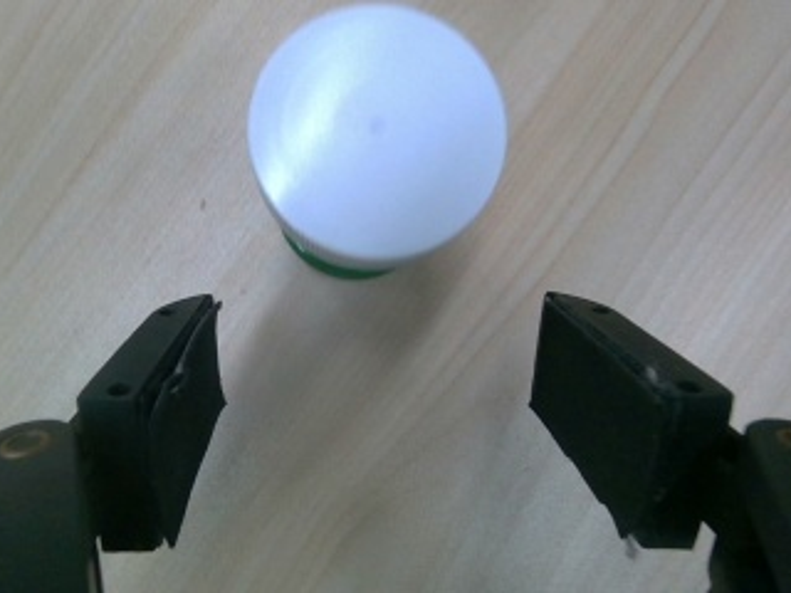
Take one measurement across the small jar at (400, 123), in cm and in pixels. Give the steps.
Physical size ≈ 4.3 cm
Opposite edges: (257, 185), (496, 83)
Size in pixels = √((496 - 257)² + (185 - 83)²) = 260 px
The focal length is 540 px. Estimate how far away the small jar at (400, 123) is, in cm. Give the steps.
Depth = focal length × physical size / size in pixels = 540 × 4.3 / 260 = 8.9 cm
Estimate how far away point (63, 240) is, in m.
0.134
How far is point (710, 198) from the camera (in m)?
0.141
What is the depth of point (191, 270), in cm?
13.6
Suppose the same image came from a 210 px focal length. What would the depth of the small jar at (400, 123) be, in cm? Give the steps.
Depth = focal length × physical size / size in pixels = 210 × 4.3 / 260 = 3.5 cm
